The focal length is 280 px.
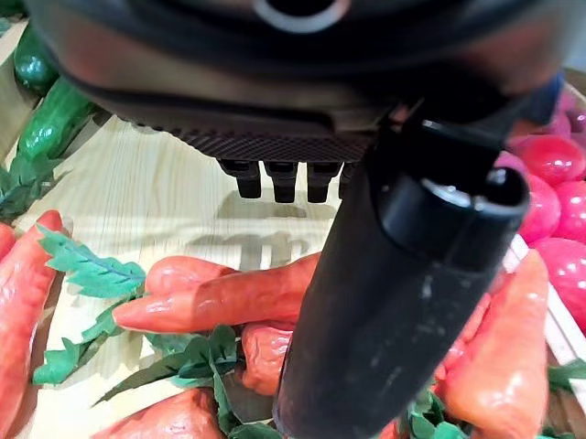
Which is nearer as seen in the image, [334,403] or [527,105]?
[527,105]

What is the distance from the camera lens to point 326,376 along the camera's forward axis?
7.5cm

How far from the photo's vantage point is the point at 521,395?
121 millimetres

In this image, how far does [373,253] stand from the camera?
0.060 m

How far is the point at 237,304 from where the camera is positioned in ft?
0.449

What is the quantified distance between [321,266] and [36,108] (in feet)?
1.045

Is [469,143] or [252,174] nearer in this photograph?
[469,143]

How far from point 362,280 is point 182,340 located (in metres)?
0.123

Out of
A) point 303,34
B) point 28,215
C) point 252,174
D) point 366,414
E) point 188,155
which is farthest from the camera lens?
point 188,155

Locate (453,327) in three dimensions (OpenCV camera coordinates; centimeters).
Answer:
(3.3, 2.2, 6.3)

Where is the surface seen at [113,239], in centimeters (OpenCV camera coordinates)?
(-13.4, 0.5, 19.2)

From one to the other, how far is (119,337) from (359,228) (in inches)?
6.09

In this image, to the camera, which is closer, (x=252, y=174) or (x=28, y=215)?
(x=252, y=174)

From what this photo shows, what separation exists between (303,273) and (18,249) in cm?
16.0

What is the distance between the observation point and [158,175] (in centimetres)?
24.0

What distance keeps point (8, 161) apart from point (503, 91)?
30.6cm

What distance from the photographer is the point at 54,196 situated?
8.09 inches

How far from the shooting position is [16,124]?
222mm

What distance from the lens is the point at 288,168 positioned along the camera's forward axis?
137 millimetres

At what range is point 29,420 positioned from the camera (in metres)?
0.124

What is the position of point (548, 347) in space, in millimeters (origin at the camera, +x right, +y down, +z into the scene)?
(145, 69, 166)

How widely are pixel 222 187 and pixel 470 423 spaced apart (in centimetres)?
22.9

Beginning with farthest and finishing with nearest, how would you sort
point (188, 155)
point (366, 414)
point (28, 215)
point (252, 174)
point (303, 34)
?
point (188, 155)
point (28, 215)
point (252, 174)
point (366, 414)
point (303, 34)
